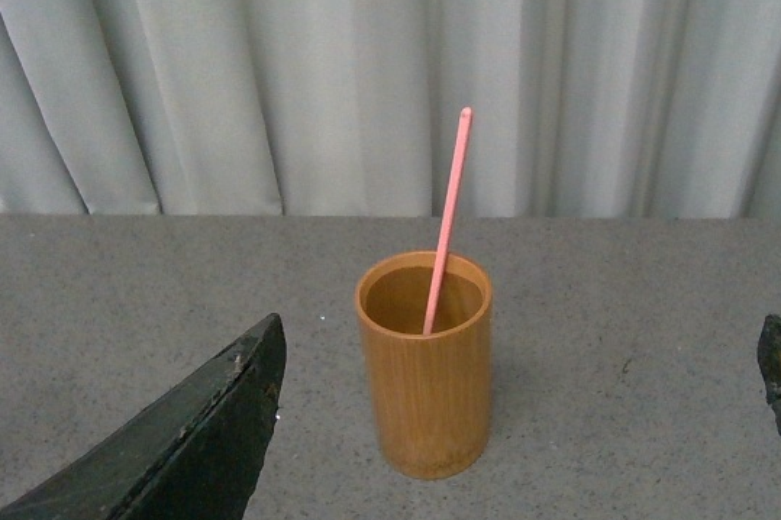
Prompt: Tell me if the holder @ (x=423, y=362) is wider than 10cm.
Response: no

